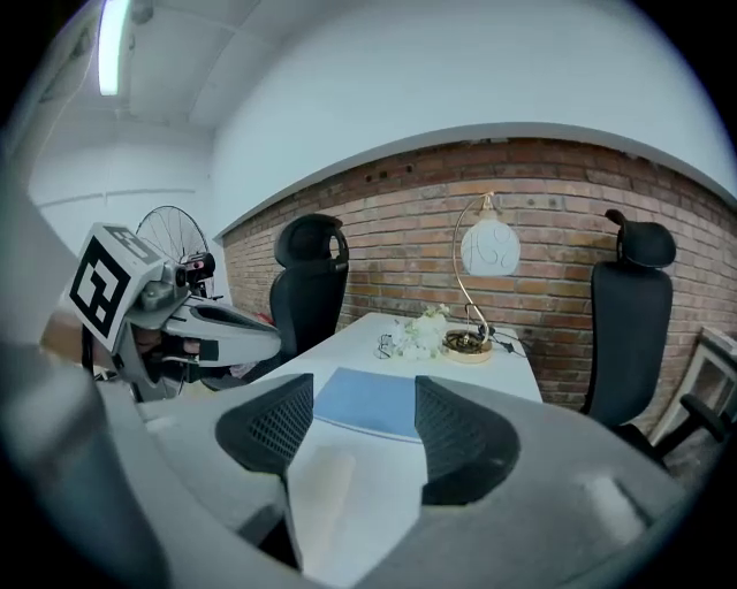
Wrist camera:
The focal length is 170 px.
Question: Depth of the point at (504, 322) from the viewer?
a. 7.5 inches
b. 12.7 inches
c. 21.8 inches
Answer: c.

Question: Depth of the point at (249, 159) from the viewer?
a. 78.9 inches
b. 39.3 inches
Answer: b.

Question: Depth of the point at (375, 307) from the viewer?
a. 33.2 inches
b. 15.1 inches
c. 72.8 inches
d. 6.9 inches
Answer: a.

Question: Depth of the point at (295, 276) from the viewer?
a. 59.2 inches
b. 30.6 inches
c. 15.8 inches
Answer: c.

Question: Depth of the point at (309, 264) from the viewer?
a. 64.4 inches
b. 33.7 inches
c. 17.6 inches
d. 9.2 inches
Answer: c.

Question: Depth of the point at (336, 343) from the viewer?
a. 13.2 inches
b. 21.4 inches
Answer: b.

